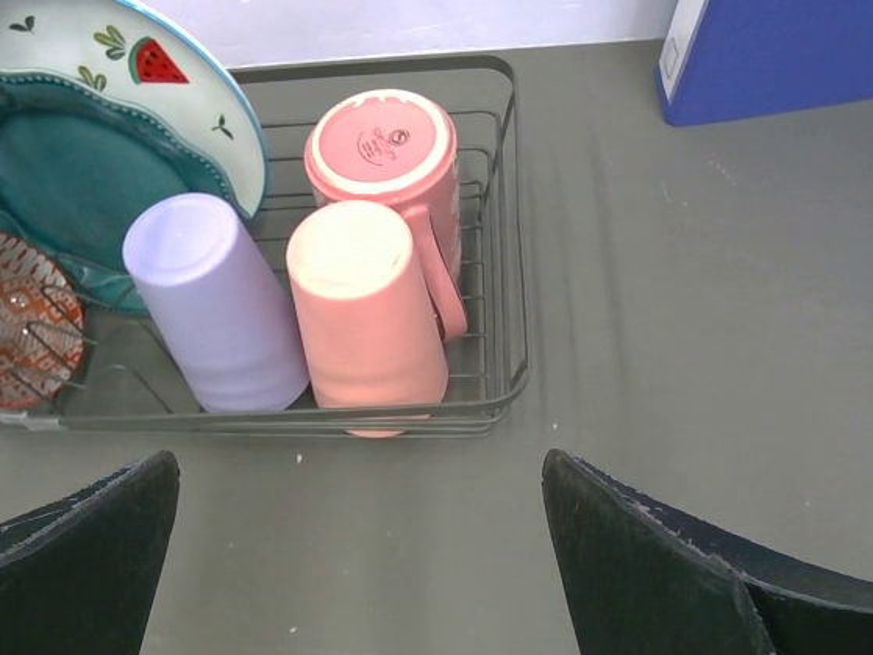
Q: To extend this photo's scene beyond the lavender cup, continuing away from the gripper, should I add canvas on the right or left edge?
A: left
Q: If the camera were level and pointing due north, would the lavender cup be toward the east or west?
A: west
